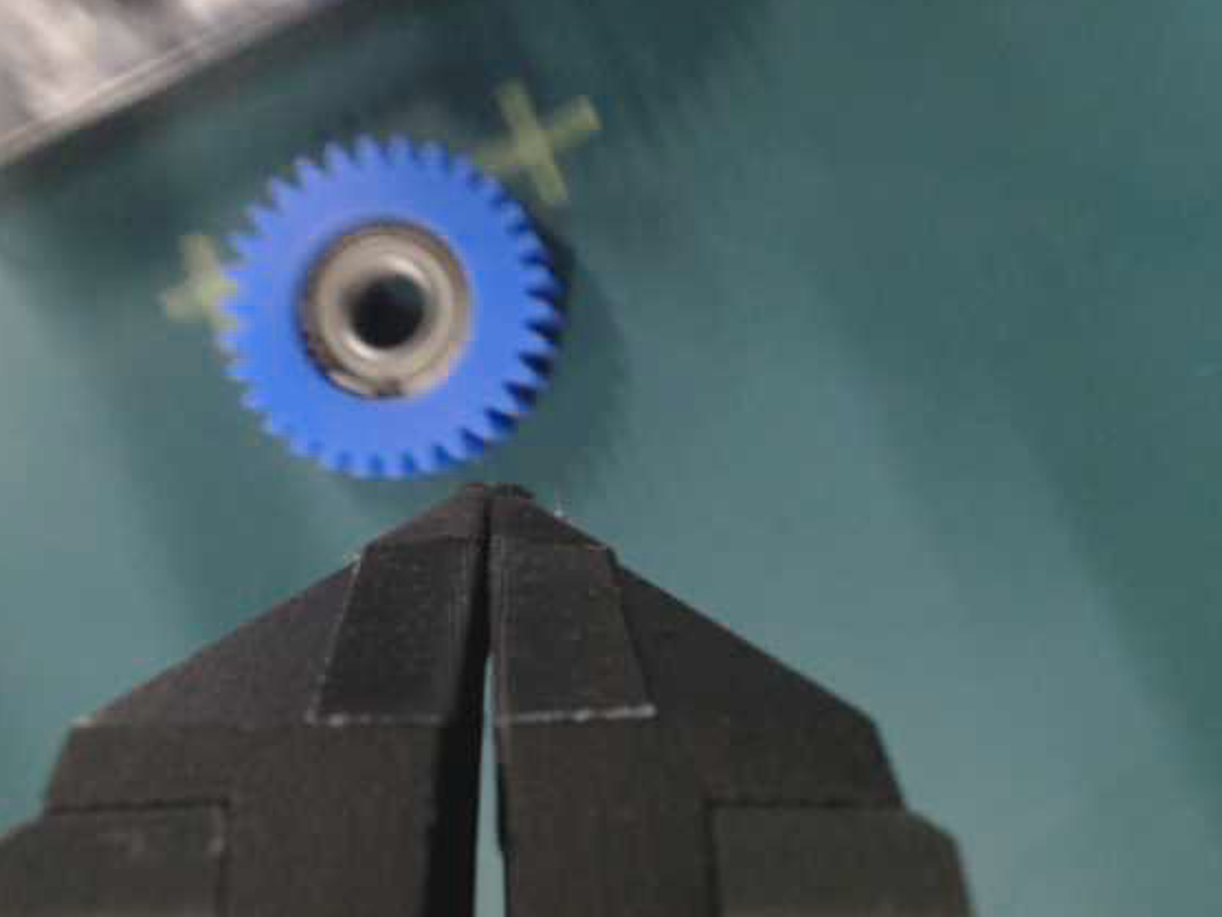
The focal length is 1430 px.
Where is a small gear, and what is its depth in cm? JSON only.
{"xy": [394, 304], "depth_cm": 27.4}
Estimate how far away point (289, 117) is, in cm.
29.0
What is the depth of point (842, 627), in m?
0.269
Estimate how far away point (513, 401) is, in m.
0.261
